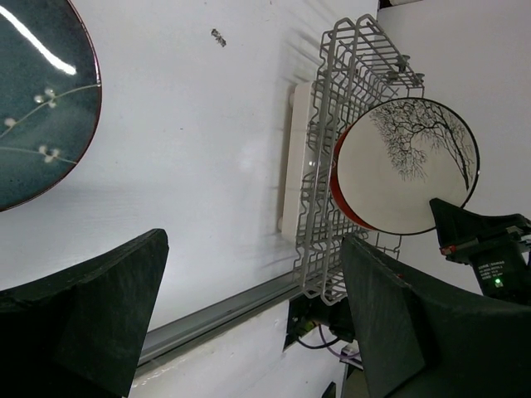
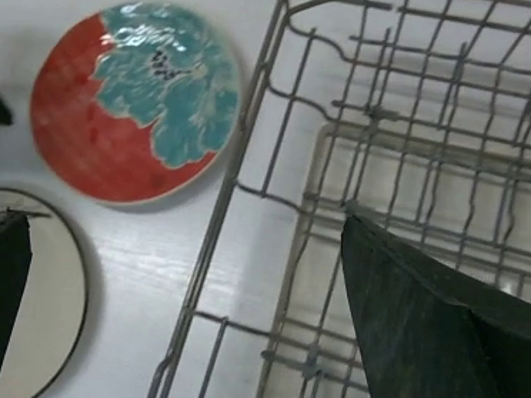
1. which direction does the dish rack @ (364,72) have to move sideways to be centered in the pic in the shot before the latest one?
left
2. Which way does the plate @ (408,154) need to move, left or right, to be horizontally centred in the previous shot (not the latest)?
left
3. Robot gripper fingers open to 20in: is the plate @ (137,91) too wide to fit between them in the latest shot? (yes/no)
no
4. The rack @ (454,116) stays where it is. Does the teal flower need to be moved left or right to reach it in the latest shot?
right
